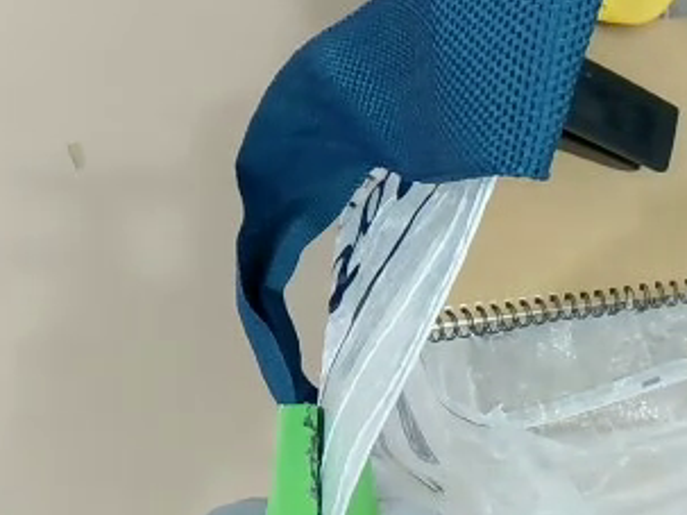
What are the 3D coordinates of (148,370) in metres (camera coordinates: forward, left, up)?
(0.395, 0.097, -0.056)

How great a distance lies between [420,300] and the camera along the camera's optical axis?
4.53 inches

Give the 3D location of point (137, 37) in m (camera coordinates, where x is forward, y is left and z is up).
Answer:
(0.388, 0.103, 0.109)

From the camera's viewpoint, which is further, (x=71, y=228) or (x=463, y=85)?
(x=71, y=228)

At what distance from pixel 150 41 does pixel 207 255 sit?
0.360 ft

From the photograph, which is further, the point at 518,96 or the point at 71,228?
the point at 71,228

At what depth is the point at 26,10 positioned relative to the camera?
0.383 meters

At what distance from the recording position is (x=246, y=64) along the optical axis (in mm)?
392

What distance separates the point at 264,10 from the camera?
15.40 inches

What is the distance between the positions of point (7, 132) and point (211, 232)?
116 mm

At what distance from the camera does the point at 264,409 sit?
0.398 meters

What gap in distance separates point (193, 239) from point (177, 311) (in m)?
0.036

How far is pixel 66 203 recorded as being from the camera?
0.389 m

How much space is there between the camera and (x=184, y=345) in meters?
0.396

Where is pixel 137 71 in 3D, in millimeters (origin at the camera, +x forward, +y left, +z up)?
(388, 102, 92)

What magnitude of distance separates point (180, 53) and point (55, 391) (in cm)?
18.0

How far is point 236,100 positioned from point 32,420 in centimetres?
19.2

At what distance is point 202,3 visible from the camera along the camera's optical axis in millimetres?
389

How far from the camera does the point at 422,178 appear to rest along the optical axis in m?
0.115

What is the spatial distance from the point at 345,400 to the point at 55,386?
1.007 ft
